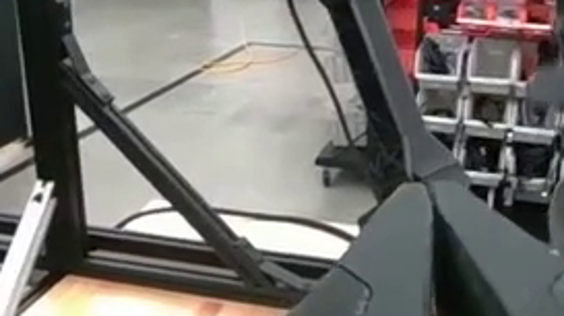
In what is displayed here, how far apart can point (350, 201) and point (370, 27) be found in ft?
6.792

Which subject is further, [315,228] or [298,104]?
[298,104]

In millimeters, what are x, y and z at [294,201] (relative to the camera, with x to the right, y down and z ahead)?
(58, 167, 2677)

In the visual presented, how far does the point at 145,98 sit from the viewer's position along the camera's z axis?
3911mm

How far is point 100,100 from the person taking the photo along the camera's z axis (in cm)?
67.0

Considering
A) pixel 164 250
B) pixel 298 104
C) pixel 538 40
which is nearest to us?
pixel 164 250

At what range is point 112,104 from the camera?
0.677 m

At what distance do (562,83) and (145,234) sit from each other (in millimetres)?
545

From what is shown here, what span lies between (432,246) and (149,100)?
12.788 feet

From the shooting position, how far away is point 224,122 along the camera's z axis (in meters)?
3.511

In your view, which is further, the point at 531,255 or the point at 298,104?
the point at 298,104

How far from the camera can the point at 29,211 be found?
0.712 metres

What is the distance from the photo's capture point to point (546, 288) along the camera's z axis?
0.067 meters

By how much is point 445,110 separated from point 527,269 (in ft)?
7.310

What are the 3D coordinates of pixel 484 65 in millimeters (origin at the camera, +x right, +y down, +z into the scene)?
(673, -308, 2126)

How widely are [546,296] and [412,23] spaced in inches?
96.17

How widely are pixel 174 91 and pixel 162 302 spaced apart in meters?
3.371

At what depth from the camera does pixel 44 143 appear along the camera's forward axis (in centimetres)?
69.9

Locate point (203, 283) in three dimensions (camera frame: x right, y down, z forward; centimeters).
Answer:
(-7.9, 12.9, 71.9)

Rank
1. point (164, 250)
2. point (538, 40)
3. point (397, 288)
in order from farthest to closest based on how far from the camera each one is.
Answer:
1. point (538, 40)
2. point (164, 250)
3. point (397, 288)

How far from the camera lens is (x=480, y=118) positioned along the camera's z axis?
7.169 feet

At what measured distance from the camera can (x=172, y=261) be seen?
0.761 metres
